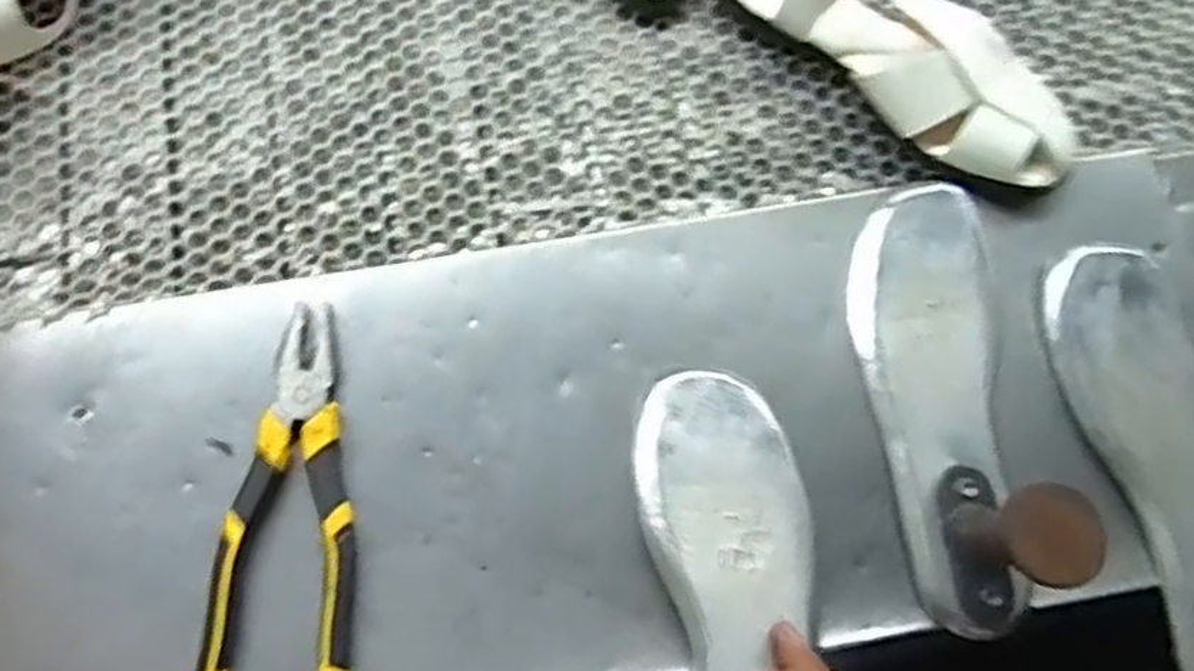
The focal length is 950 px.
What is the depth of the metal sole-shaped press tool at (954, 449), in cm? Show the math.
Edge pixels: (868, 217), (1026, 609)
Physical span across the line of sight ≈ 21.7 cm
Apparent span = √((1026 − 868)² + (609 − 217)²) = 423 px
Depth = focal length × physical span / apparent span = 950 × 21.7 / 423 = 48.7 cm
